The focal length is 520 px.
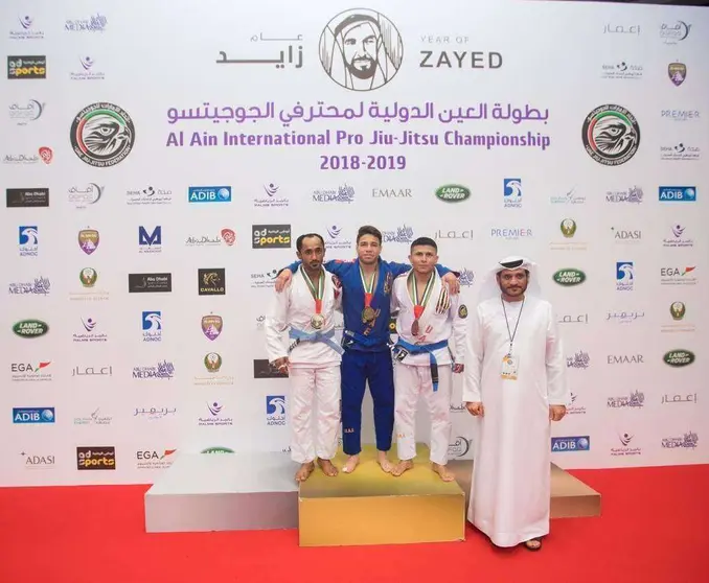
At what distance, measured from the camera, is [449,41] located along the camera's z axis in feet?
13.2

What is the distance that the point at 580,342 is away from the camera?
4.16 meters

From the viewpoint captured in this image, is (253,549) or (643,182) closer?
(253,549)

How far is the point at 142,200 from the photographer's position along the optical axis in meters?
3.96

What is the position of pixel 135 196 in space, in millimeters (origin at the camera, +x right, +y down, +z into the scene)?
(-1672, -722, 3953)

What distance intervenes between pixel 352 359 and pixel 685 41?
373 cm

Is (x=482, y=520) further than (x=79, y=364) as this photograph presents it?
No

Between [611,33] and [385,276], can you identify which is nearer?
[385,276]

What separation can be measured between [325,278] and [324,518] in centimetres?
146

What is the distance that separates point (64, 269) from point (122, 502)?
1788 mm

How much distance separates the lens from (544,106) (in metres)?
4.08

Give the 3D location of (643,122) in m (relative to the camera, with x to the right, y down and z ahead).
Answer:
(2.33, -1.36, 4.17)

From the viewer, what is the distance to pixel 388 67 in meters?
4.00

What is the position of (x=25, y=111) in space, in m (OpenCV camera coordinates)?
(-2.49, -1.37, 3.93)

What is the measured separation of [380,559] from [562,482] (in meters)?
1.51

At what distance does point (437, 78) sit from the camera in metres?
4.02

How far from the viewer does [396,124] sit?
4008mm

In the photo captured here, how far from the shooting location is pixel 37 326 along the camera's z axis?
156 inches

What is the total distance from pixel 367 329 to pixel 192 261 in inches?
61.0

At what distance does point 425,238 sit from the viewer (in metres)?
3.29

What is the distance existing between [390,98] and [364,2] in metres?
0.75
